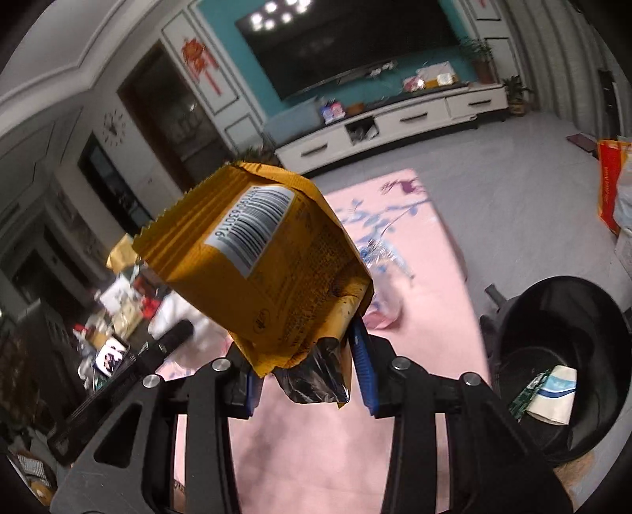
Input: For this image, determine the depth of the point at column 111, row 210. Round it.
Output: 2.9 metres
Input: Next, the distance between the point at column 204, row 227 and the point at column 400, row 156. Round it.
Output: 1.8 metres
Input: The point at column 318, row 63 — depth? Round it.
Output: 1.5 metres
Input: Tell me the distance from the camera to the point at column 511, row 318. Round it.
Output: 0.2 metres
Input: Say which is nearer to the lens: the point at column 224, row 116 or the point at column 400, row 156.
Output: The point at column 400, row 156
